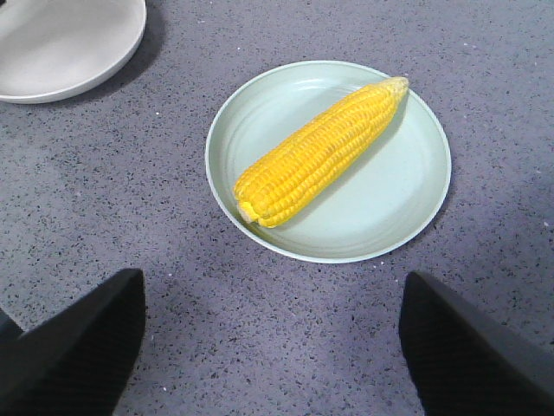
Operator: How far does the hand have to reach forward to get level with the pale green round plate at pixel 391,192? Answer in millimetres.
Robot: 197 mm
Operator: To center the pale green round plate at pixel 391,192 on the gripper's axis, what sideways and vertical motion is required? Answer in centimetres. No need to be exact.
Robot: Right by 9 cm, down by 4 cm
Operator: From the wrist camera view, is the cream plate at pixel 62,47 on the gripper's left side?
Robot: Yes
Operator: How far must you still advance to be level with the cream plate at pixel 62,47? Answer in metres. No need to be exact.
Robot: 0.33 m
